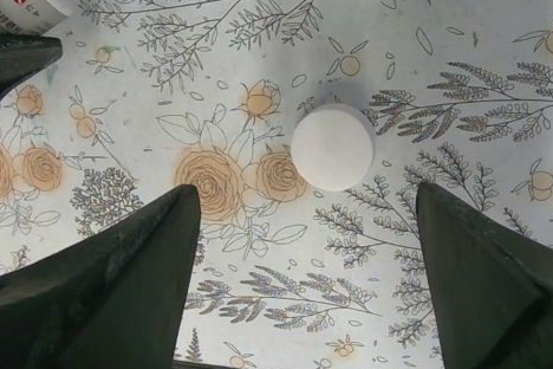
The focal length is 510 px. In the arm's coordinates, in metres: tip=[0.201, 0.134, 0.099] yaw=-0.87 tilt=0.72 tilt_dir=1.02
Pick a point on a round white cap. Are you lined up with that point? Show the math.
Round white cap: at (334, 134)
Spot straight below the gripper: (360, 138)
Error right in the image ~ -0.012 m
Error up in the image ~ 0.001 m
Image right, in the arm's axes = (cos(yaw), sin(yaw)) = (cos(-0.87), sin(-0.87)) = (0.645, -0.764)
Image up, in the arm's axes = (-sin(yaw), cos(yaw)) = (0.764, 0.645)
Move = error right * image right + error up * image up = -0.012 * (0.645, -0.764) + 0.001 * (0.764, 0.645) = (-0.007, 0.010) m
Target = tip + move = (0.201, 0.134) + (-0.007, 0.010) = (0.194, 0.144) m
Length of the move = sqrt((-0.007)**2 + 0.010**2) = 0.012 m
Lined up (within 0.02 m)? 0.012 < 0.02, so yes
